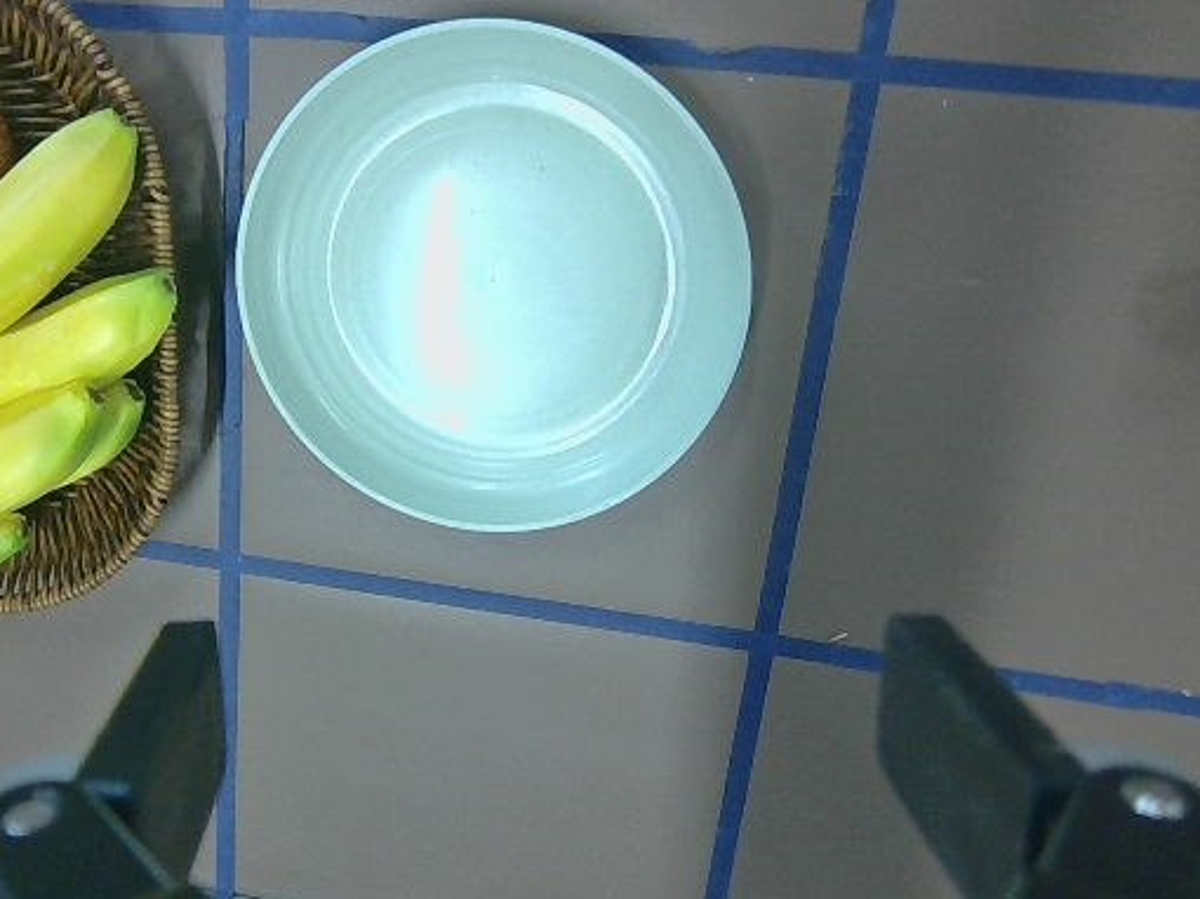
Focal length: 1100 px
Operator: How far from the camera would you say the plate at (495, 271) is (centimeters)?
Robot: Around 43.1 centimeters.
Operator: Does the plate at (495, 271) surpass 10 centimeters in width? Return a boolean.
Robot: True
